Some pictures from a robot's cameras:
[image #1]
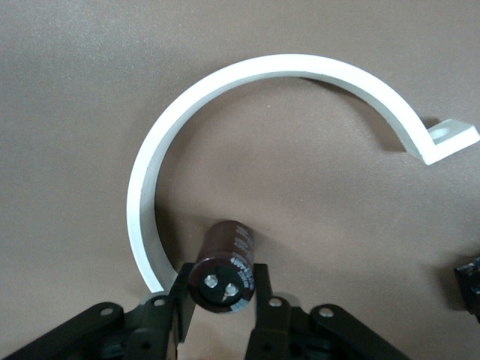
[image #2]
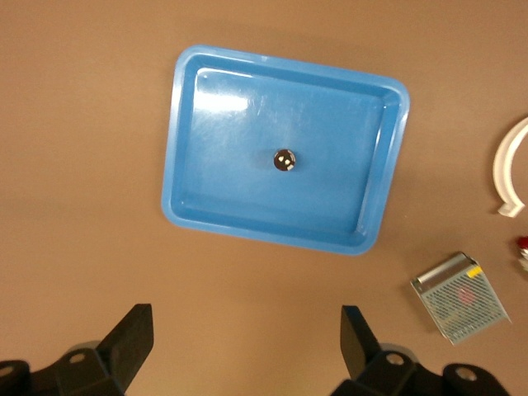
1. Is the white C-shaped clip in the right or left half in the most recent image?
right
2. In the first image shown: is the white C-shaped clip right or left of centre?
left
